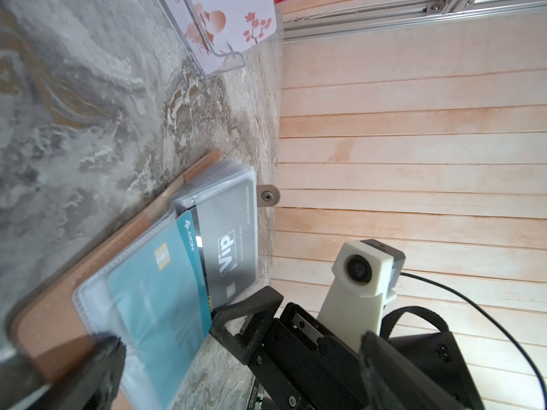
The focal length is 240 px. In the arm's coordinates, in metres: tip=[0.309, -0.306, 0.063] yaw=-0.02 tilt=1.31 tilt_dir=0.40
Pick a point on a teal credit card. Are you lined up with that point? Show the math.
Teal credit card: pixel (156, 286)
Where the gripper would land if lowered straight down: (142, 332)
Offset right in the picture ~ 0.009 m
Offset up in the picture ~ 0.016 m
Picture right, in the arm's axes = (cos(yaw), sin(yaw)) = (cos(-0.02), sin(-0.02)) = (1.000, -0.020)
Picture up, in the arm's axes = (-sin(yaw), cos(yaw)) = (0.020, 1.000)
Move = offset right * picture right + offset up * picture up = 0.009 * (1.000, -0.020) + 0.016 * (0.020, 1.000) = (0.009, 0.016) m
New position = tip + move = (0.309, -0.306) + (0.009, 0.016) = (0.318, -0.290) m
Length of the move = sqrt(0.009**2 + 0.016**2) = 0.018 m
Lined up (within 0.02 m)? 0.018 < 0.02, so yes
